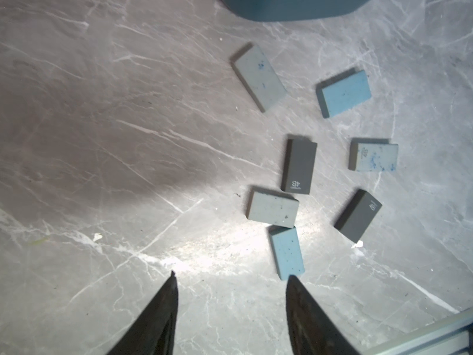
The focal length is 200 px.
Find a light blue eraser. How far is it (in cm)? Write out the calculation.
Pixel: (287, 253)
Endpoints: (273, 254), (300, 249)
Apparent span = sqrt((300 - 273)**2 + (254 - 249)**2) = 27 px
Actual span ~ 2.6 cm
Depth = focal length * actual span / apparent span = 200 * 2.6 / 27 = 19.3 cm
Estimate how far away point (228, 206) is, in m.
0.180
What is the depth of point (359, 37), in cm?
18.2
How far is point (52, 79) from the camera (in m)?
0.147
